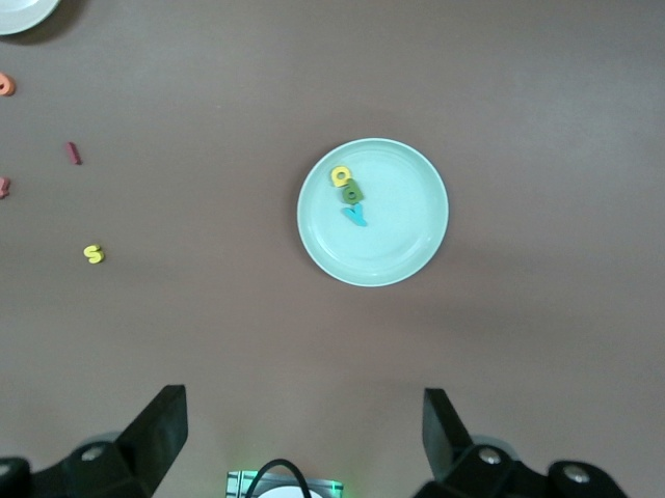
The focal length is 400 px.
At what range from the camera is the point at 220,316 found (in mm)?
591

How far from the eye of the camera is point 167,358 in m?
0.61

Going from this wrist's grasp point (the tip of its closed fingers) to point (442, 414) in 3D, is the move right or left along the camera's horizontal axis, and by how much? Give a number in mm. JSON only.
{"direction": "right", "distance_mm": 45}

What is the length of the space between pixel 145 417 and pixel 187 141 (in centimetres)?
46.4

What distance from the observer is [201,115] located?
0.51 m

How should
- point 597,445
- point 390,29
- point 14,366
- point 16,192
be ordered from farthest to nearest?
point 597,445
point 14,366
point 16,192
point 390,29

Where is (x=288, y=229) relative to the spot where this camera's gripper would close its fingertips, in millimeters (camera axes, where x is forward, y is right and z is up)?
(394, -54, 89)

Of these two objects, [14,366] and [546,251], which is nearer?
[546,251]

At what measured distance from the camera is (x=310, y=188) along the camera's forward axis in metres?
0.53

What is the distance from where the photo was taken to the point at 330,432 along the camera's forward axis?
25.47 inches

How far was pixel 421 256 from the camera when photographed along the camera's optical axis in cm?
55.1

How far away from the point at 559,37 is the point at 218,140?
1.471ft

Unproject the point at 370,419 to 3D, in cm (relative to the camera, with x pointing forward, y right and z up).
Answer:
(64.0, 5.6, -27.1)

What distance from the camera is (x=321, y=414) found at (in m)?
0.64

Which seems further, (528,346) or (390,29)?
(528,346)

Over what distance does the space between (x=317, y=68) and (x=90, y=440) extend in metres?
0.67

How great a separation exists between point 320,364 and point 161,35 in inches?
19.44

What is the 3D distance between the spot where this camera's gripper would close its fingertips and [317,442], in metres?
0.55

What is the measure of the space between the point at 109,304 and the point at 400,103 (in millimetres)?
498

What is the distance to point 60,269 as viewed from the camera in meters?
0.57

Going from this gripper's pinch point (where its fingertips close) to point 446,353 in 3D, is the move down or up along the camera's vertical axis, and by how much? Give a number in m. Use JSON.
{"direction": "down", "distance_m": 0.097}

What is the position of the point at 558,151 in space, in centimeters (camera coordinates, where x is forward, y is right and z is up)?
(53.3, 29.8, 13.2)

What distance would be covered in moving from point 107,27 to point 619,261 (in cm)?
75.1

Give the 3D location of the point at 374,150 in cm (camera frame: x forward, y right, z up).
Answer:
(52.0, 5.1, 12.9)

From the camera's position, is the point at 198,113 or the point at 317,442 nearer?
the point at 198,113

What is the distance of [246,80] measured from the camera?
1.654 ft

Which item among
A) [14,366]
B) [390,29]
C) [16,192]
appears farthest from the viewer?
[14,366]
